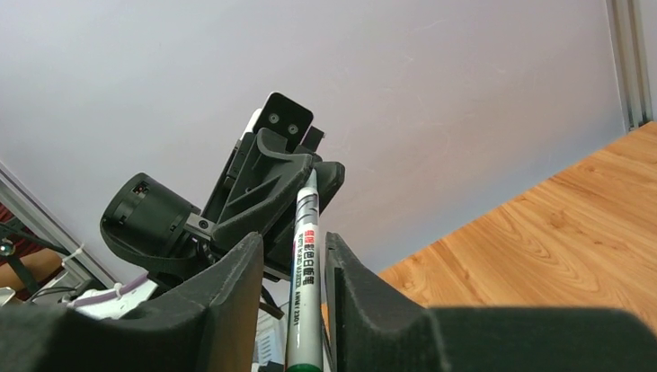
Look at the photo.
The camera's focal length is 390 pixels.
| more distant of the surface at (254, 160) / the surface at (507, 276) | The surface at (507, 276) |
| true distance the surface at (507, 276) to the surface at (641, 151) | 13.3 in |
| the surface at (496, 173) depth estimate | 30.3 in |
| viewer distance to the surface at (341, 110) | 25.9 in |
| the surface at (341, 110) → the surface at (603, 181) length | 18.0 in |
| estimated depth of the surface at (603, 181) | 26.4 in |
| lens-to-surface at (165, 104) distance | 23.5 in |
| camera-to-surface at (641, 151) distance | 27.0 in |
